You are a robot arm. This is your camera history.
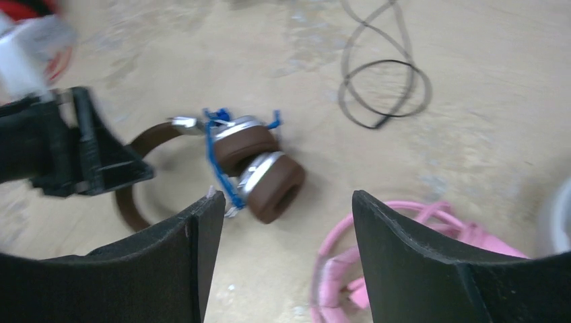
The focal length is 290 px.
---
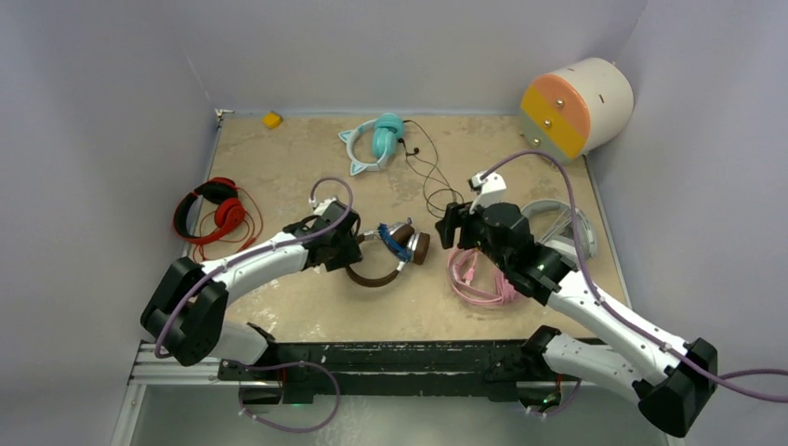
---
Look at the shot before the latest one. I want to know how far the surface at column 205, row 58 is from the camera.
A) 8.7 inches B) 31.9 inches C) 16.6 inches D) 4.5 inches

C)

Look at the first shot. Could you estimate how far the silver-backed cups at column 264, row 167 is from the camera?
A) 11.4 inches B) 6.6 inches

A)

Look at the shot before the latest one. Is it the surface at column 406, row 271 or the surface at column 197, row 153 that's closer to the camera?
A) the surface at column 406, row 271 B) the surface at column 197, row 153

A)

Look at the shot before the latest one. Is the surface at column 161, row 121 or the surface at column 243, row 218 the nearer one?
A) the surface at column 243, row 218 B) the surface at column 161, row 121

A)

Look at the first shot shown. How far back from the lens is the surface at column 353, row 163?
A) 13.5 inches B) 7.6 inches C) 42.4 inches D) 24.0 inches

A)

